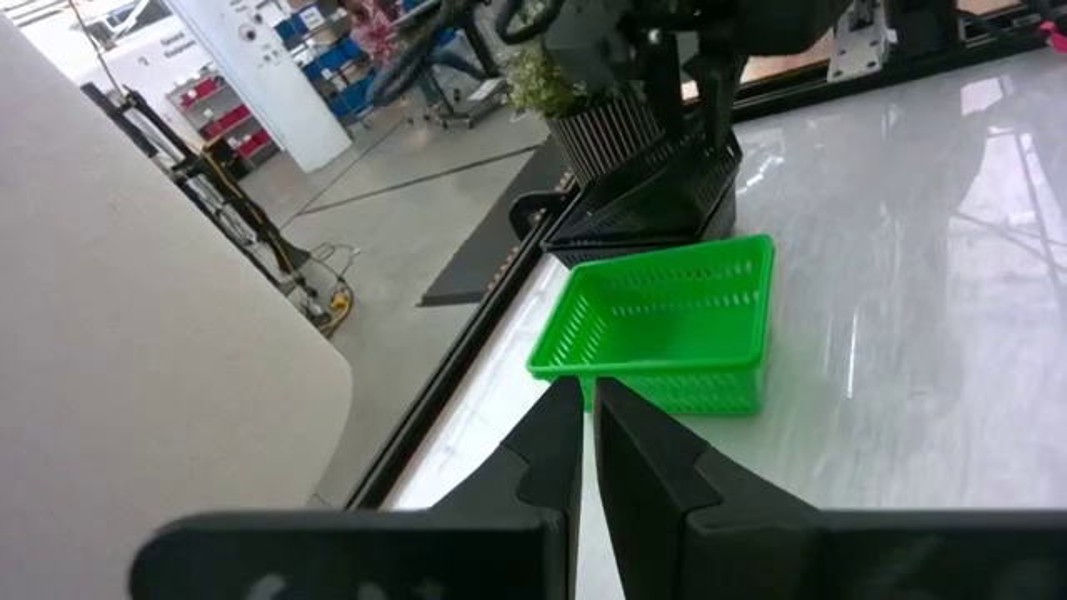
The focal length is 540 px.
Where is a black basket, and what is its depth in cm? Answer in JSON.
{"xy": [654, 199], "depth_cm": 40.8}
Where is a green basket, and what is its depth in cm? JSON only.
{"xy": [657, 322], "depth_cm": 42.9}
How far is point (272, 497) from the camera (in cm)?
19.7
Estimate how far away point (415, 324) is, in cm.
246.9
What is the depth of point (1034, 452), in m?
0.253
